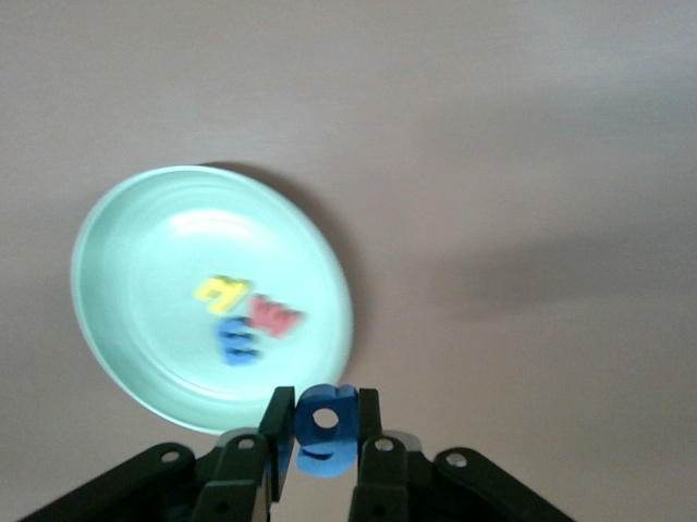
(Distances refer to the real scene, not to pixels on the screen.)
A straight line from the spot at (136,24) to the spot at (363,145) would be 17 cm long.
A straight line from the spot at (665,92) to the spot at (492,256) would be 13 cm long.
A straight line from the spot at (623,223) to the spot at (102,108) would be 35 cm long.
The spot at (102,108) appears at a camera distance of 29 cm.
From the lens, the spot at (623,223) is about 26 cm away.
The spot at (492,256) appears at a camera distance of 28 cm.
